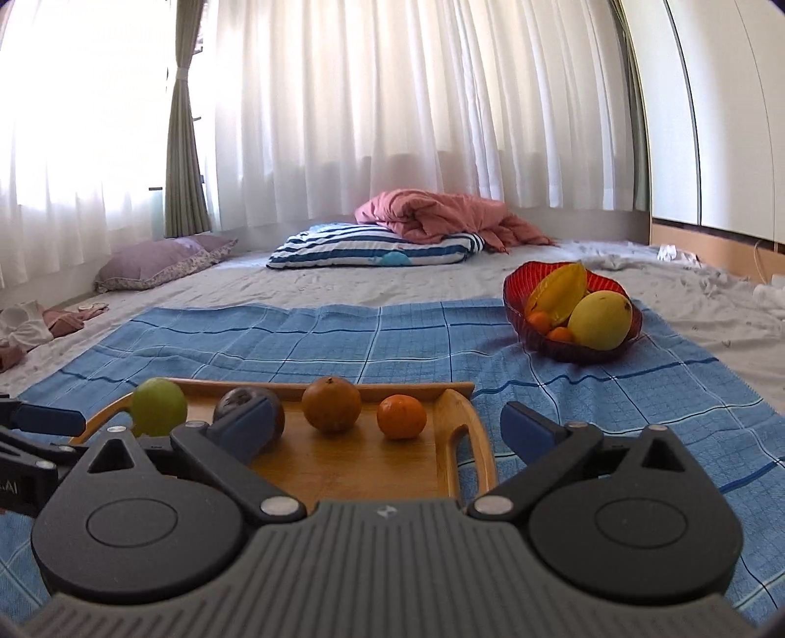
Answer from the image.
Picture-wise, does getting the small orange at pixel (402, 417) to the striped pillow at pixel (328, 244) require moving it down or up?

up

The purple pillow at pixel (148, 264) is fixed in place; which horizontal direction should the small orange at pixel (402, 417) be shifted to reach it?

left

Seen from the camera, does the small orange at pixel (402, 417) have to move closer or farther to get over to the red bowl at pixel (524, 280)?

farther

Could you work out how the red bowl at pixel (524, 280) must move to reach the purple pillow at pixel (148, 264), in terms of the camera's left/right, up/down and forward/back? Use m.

left by 1.129 meters, up by 0.133 meters, forward by 0.638 meters

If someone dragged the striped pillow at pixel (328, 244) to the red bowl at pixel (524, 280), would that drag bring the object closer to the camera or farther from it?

closer

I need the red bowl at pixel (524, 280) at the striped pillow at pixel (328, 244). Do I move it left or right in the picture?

left

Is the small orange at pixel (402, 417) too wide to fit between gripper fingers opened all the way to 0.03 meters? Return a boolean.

true

